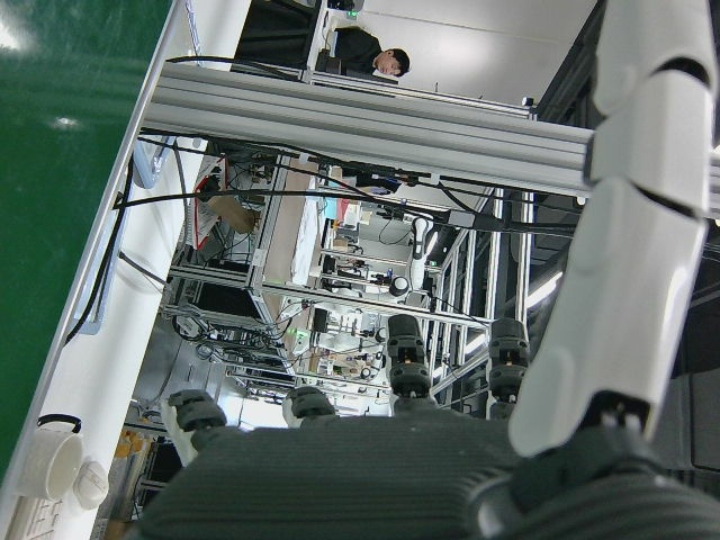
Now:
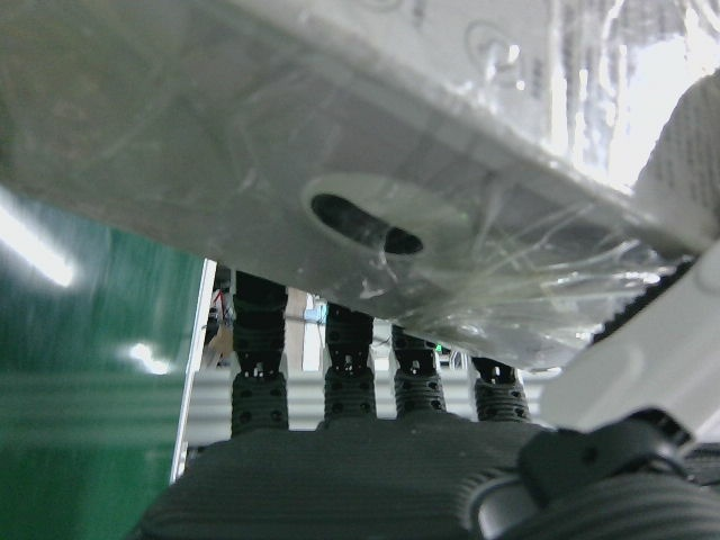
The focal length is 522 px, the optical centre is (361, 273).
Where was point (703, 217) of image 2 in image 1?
out of view
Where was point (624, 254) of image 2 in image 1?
out of view
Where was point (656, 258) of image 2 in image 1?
out of view
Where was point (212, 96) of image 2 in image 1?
out of view
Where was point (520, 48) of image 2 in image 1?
out of view
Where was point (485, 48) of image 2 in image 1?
out of view
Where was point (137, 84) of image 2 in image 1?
out of view
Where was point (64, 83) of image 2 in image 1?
out of view
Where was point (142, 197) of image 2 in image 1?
out of view
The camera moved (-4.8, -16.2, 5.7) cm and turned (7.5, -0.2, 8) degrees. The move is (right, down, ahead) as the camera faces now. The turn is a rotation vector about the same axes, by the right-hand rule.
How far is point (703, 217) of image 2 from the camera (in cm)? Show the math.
Same point in image 1: out of view, so can't triangulate
Depth by eye ≈ 9.1 cm
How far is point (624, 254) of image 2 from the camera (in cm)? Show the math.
Same point in image 1: out of view, so can't triangulate
Depth by eye ≈ 9.8 cm
